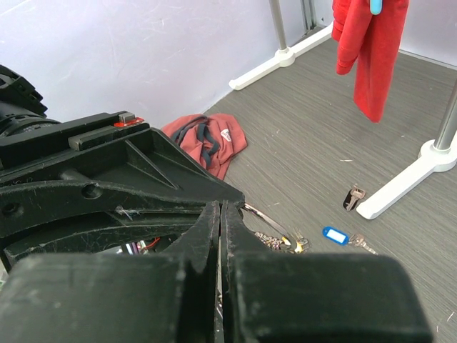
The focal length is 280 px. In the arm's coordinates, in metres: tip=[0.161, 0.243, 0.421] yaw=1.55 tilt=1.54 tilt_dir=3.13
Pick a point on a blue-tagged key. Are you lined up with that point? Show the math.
Blue-tagged key: at (330, 232)
Going straight down, the gripper lands at: (310, 331)
Offset right in the picture ≈ 0.068 m
Offset up in the picture ≈ 0.157 m
Picture right, in the arm's axes = (cos(yaw), sin(yaw)) = (cos(1.55), sin(1.55)) = (0.021, 1.000)
Picture up, in the arm's axes = (-sin(yaw), cos(yaw)) = (-1.000, 0.021)
Move = offset right × picture right + offset up × picture up = 0.068 × (0.021, 1.000) + 0.157 × (-1.000, 0.021) = (-0.156, 0.071) m
Goal = tip + move = (0.161, 0.243) + (-0.156, 0.071) = (0.005, 0.314) m
Length of the move = √((-0.156)² + 0.071²) = 0.171 m
Lined up (within 0.02 m)? 0.171 ≥ 0.02, so no
